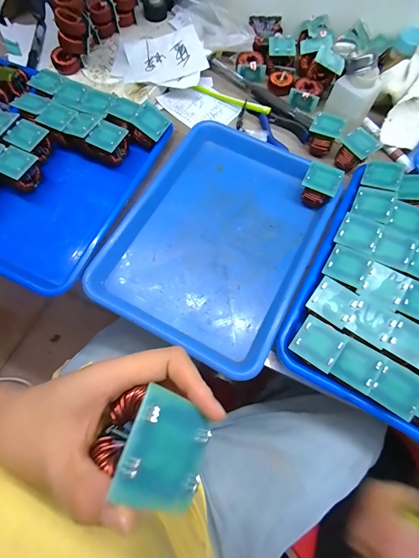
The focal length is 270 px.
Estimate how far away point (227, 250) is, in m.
0.36
